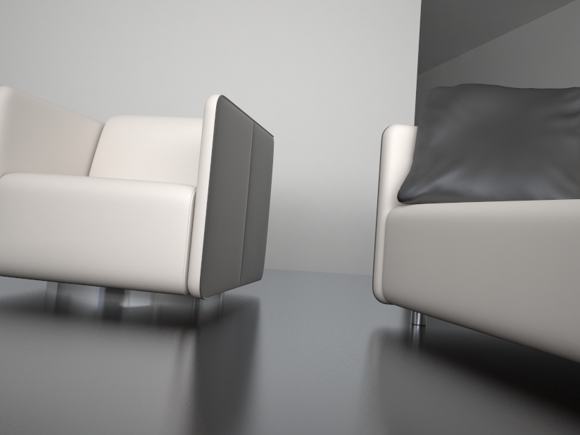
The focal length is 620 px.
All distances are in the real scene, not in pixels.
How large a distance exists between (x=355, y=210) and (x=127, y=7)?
2005 millimetres

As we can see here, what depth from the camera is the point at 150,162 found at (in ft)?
8.02

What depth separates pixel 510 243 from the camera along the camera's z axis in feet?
4.69

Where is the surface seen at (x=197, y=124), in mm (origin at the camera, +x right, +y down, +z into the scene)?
(-377, -376, 2491)

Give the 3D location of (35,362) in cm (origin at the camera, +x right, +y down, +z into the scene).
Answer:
(-46, 26, 114)

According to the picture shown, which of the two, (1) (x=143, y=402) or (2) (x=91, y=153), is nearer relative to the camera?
(1) (x=143, y=402)

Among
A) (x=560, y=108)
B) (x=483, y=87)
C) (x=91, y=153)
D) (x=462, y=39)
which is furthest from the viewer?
(x=462, y=39)

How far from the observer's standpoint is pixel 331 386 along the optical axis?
3.75 ft

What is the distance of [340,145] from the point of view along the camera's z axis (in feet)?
13.8

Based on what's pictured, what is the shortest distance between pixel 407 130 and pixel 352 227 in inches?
84.8

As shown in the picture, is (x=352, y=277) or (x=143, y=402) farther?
(x=352, y=277)

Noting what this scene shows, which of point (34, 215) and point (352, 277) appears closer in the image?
point (34, 215)

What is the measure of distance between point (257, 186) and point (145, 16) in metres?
2.05

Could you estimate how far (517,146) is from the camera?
6.21 ft

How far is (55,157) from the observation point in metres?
2.25

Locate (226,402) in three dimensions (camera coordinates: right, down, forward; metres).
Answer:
(-0.10, 0.28, 0.99)

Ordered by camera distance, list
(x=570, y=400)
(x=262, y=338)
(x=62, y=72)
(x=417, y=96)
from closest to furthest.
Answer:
(x=570, y=400), (x=262, y=338), (x=62, y=72), (x=417, y=96)

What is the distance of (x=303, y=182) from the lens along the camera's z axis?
13.6 ft

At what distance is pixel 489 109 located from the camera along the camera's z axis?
6.62ft

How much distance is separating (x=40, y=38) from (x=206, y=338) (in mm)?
2918

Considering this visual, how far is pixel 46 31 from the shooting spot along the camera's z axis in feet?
12.2

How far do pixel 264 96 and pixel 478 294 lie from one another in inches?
110

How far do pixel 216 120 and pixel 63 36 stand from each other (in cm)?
242
